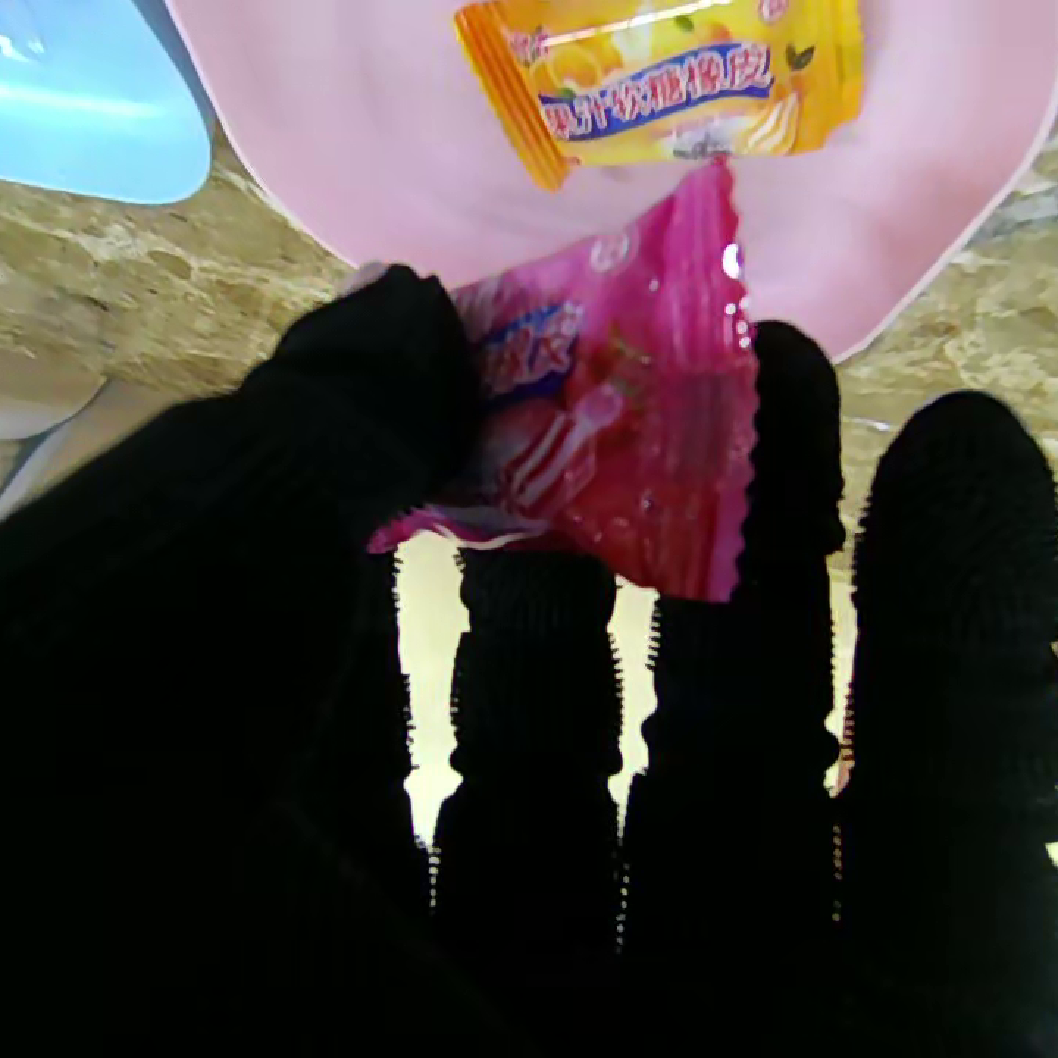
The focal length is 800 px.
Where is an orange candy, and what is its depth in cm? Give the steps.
Pixel: (663, 80)
Edges: (485, 95), (860, 95)
Apparent span = 860 − 485 = 375 px
Actual span ≈ 6.5 cm
Distance = focal length × actual span / apparent span = 800 × 6.5 / 375 = 13.9 cm
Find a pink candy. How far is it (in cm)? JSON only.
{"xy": [620, 428], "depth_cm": 8.1}
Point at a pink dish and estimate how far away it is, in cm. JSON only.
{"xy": [362, 149], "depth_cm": 17.3}
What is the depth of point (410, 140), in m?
0.17
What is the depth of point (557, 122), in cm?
15.4
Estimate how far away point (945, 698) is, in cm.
8.3
